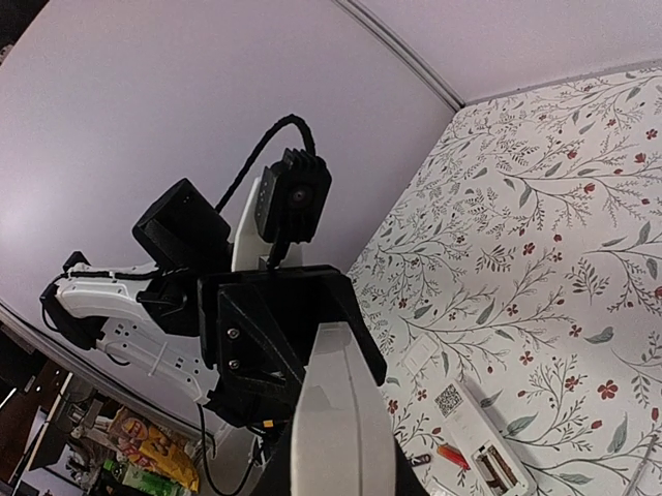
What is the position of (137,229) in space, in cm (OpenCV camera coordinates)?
(-16.1, -1.4, 26.1)

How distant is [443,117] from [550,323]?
64.7 centimetres

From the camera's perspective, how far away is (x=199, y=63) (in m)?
0.616

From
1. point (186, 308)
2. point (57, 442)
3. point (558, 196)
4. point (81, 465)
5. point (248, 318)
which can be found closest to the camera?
point (248, 318)

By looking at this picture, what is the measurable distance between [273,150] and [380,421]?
676 mm

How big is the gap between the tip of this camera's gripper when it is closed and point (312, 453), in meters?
0.033

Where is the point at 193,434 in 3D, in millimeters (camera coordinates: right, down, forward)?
(-339, 460, 735)

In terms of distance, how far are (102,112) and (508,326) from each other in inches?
30.45

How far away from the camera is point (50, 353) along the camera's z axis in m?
0.593

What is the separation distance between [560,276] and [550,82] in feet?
1.339

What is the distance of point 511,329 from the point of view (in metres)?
0.328

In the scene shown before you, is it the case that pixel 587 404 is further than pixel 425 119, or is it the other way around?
pixel 425 119

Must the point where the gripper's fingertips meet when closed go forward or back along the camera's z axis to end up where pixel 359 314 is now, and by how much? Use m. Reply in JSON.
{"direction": "forward", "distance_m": 0.109}

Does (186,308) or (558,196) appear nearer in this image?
(186,308)

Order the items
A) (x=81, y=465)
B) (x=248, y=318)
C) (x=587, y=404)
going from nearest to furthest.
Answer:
(x=248, y=318) → (x=587, y=404) → (x=81, y=465)

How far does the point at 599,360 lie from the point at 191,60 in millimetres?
793

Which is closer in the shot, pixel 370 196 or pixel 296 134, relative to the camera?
pixel 296 134

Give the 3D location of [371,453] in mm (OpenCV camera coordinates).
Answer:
(8, 42, 64)

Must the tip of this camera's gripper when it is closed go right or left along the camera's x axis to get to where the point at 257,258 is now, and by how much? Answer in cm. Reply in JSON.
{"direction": "left", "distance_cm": 5.0}

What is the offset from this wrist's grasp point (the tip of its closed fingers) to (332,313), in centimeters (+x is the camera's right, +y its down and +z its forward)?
(-0.1, -1.1, 12.1)

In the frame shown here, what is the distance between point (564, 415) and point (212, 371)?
464mm

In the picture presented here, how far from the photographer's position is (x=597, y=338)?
0.239m

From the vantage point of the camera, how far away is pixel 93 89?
554 millimetres

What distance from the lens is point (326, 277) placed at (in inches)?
9.00

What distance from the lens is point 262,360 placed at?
20.0cm

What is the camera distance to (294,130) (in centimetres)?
69.8

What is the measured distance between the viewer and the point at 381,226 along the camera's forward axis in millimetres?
730
